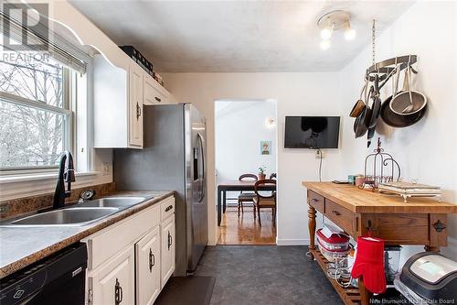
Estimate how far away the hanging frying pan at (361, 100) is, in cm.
235.4
